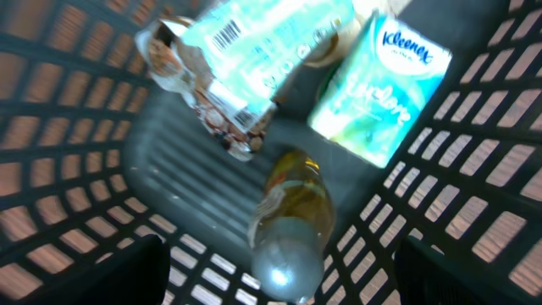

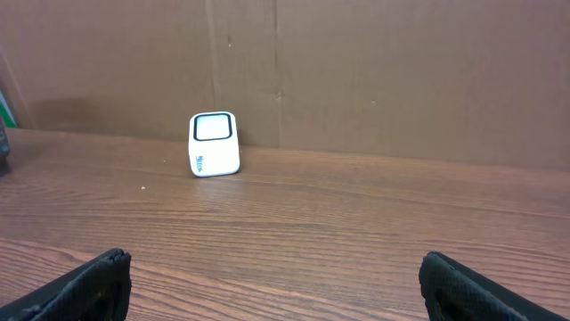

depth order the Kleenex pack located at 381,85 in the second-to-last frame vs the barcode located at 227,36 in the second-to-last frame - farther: barcode
